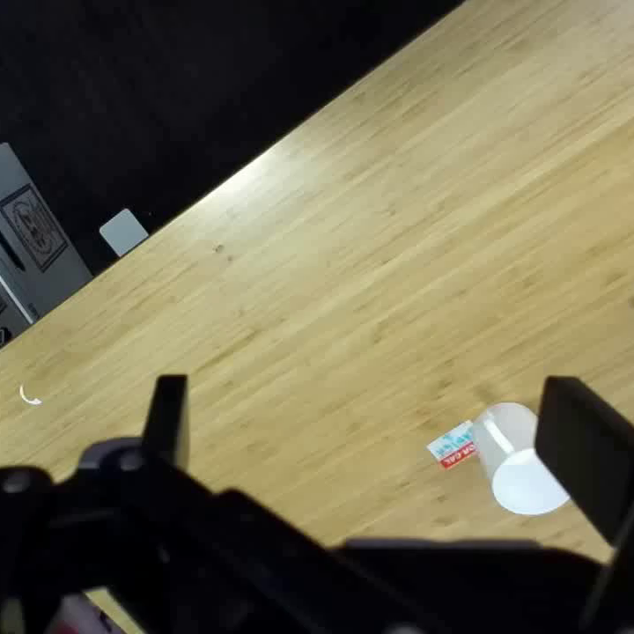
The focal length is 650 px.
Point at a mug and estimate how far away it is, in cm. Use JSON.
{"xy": [525, 480], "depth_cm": 57.3}
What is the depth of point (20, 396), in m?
0.667
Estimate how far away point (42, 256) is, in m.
1.255
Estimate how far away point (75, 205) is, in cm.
139.4
